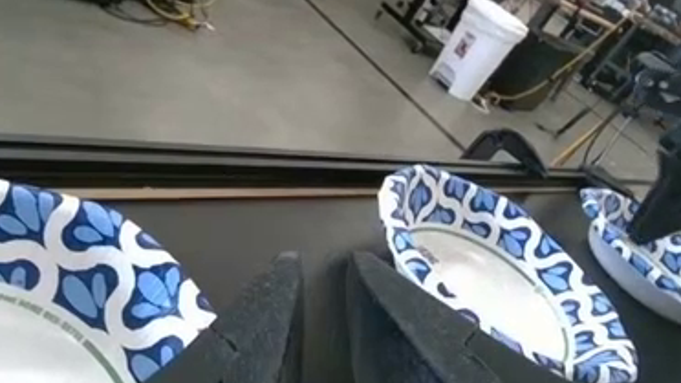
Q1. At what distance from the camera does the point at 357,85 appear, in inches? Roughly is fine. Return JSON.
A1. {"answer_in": 120}

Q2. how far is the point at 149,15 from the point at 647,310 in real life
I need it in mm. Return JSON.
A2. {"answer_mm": 2321}

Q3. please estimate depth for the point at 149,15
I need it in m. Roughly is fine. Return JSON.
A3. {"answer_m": 2.43}

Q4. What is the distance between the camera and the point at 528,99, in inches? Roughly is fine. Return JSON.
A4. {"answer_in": 155}

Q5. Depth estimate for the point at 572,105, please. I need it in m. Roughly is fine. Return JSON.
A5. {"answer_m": 4.41}

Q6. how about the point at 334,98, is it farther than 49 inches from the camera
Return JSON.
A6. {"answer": true}

